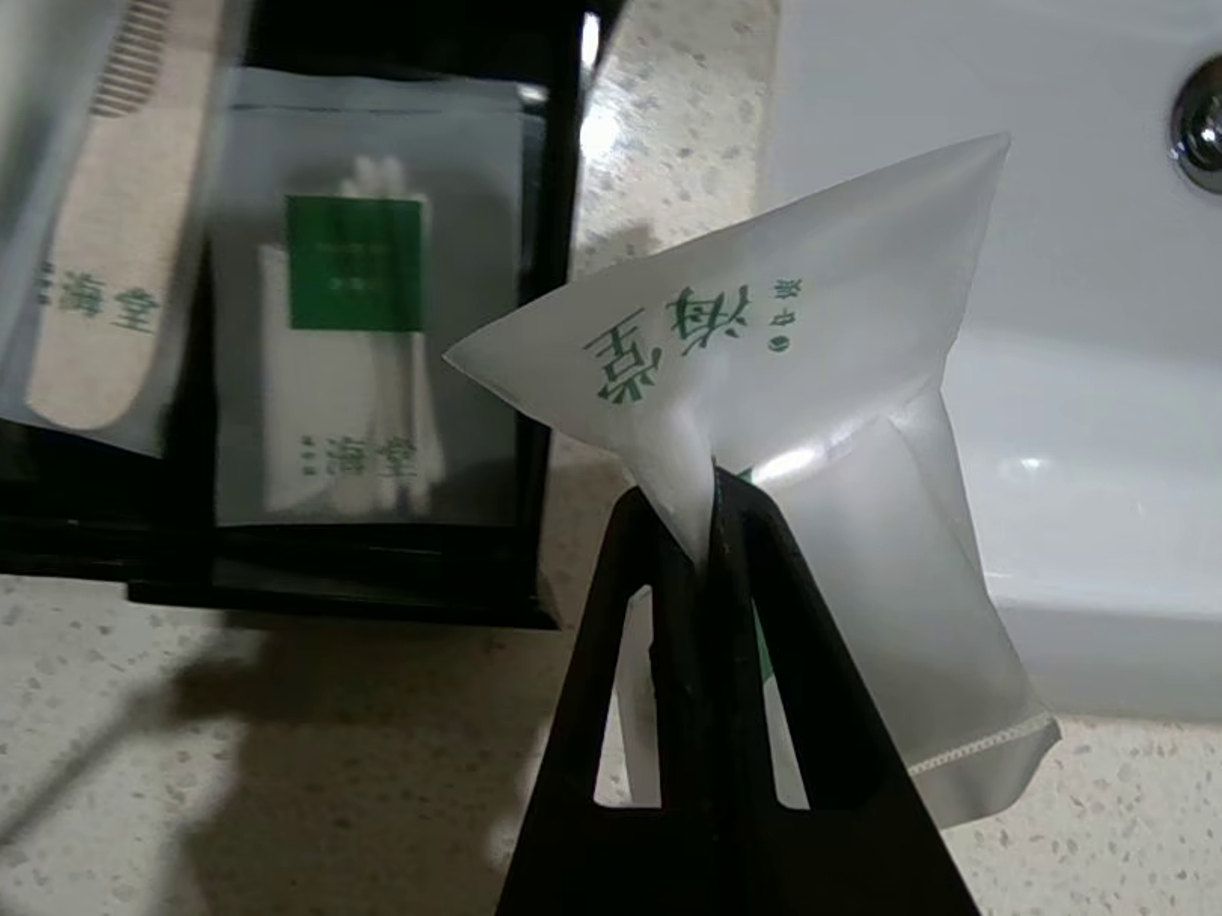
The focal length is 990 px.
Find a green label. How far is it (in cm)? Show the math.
Position in the image: (351, 235)
Opposite edges: (290, 264), (422, 264)
Size in pixels = 422 - 290 = 132 px
True size: about 2.9 cm
Depth = focal length * true size / size in pixels = 990 * 2.9 / 132 = 21.8 cm
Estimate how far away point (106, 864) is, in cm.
24.8
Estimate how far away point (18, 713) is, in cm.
24.1
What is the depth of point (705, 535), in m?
0.116
